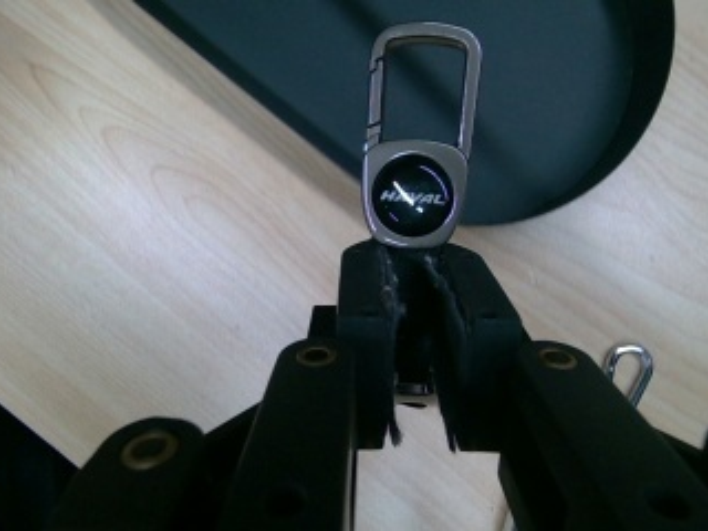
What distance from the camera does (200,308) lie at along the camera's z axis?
0.233m

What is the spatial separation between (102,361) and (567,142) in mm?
245

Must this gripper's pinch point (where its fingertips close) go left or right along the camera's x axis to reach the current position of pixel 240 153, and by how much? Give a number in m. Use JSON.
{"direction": "left", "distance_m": 0.066}

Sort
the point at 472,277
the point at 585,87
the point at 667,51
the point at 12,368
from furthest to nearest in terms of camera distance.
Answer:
1. the point at 12,368
2. the point at 585,87
3. the point at 667,51
4. the point at 472,277

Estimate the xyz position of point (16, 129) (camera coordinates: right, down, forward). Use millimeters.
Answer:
(-161, -65, 233)

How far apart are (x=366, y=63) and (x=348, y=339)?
17.8 cm

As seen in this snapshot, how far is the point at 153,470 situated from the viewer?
55 millimetres

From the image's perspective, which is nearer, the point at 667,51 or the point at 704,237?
the point at 667,51

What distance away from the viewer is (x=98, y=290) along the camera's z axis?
235mm

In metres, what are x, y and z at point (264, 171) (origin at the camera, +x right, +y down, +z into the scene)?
(-0.042, -0.044, 0.228)

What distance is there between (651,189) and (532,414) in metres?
0.202

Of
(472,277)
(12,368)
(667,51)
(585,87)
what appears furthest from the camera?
(12,368)

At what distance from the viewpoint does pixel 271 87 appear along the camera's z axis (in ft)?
0.737

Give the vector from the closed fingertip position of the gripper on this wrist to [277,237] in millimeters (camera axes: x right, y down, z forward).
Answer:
(-48, -20, 118)

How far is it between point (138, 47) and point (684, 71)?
0.256 m

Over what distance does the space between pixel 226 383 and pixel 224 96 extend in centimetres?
13.7

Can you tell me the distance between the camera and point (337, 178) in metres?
0.227

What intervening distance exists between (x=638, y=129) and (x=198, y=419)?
9.32 inches

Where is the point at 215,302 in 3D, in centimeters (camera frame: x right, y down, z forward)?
(-6.6, 1.8, 23.3)

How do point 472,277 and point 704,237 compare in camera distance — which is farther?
point 704,237

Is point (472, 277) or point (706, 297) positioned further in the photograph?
point (706, 297)

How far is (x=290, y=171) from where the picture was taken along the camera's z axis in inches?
8.96

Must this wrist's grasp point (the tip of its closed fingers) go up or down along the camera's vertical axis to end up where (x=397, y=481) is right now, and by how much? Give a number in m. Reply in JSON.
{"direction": "down", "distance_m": 0.098}

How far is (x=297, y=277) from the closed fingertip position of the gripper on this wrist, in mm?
125

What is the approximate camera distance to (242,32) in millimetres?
224

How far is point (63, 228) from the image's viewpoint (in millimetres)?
234

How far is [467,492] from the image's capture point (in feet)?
0.759
